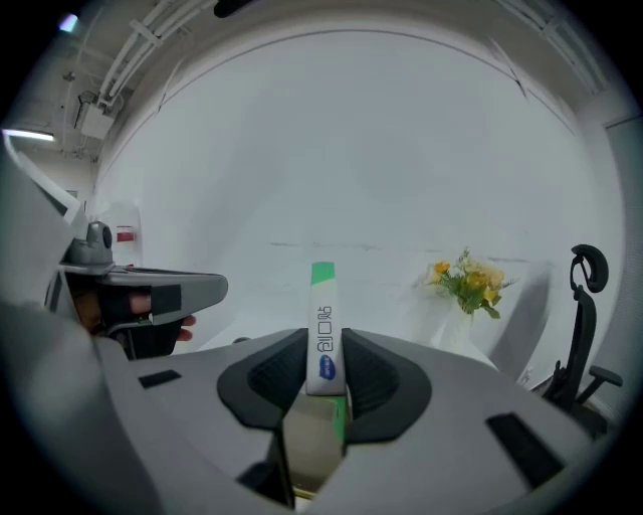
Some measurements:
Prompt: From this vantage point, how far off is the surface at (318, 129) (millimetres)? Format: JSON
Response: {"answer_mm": 388}

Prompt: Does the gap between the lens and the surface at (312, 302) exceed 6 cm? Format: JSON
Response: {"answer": true}

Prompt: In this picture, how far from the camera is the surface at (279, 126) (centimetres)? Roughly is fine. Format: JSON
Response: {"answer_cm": 40}

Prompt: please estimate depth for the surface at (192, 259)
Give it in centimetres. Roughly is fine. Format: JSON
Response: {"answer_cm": 51}

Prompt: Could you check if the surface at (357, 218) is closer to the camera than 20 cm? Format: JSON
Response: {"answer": false}

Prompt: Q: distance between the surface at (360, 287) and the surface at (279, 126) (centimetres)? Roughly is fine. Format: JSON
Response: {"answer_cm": 58}

